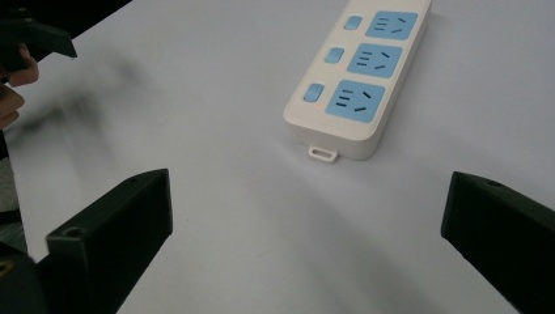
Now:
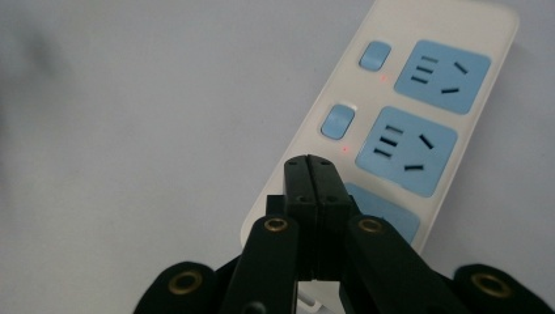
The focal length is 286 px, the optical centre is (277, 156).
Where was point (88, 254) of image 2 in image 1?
[176, 166]
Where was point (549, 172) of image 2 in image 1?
[464, 72]
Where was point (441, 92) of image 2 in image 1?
[392, 32]
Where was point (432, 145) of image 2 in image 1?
[389, 56]
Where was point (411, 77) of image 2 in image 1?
[374, 29]
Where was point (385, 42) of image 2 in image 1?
[358, 15]
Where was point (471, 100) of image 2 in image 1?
[408, 33]
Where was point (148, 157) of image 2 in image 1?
[212, 107]
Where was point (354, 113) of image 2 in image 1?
[343, 49]
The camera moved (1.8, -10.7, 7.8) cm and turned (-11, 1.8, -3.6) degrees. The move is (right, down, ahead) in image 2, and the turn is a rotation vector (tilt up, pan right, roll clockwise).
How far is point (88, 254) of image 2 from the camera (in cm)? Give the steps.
Match in image 1: (176, 166)
Lens distortion: small
Without the rotation = (176, 166) rotated by (11, -1.8, 3.6) degrees = (166, 104)
Shift in y = 104 - 254 = -150 px
Pixels from centre = 104 - 156 = -52 px
Depth = (focal length * move down - pixels from centre * move ahead) / shift = (286 * (-10.7) - (-52) * 7.8) / (-150) = (-3060.2 - (-405.6)) / (-150) = -2654.6 / (-150) = 17.7 cm
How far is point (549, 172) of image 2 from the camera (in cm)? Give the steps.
Match in image 1: (464, 72)
Lens distortion: small
Without the rotation = (464, 72) rotated by (11, -1.8, 3.6) degrees = (472, 23)
Shift in y = 23 - 172 = -149 px
Pixels from centre = 23 - 156 = -133 px
Depth = (focal length * move down - pixels from centre * move ahead) / shift = (286 * (-10.7) - (-133) * 7.8) / (-149) = (-3060.2 - (-1037.4)) / (-149) = -2022.8 / (-149) = 13.6 cm
